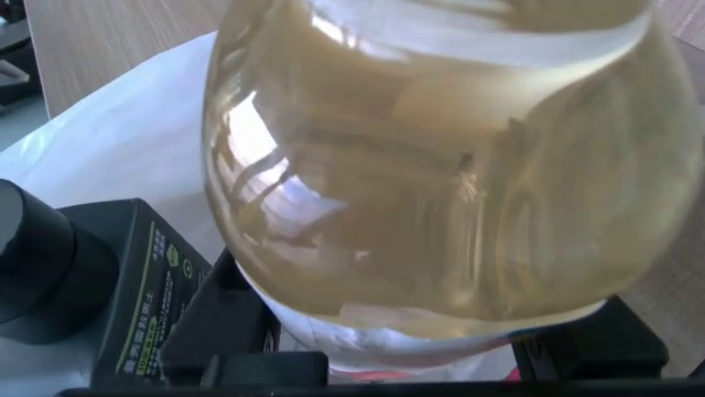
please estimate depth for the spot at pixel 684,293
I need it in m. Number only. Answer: 0.173
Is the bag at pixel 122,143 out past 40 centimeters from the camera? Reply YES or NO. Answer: NO
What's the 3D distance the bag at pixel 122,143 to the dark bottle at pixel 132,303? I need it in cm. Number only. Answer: 11.3
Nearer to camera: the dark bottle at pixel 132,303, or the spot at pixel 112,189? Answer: dark bottle at pixel 132,303
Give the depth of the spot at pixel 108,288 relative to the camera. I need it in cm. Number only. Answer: 10.5
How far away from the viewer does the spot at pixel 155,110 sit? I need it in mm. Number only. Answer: 197
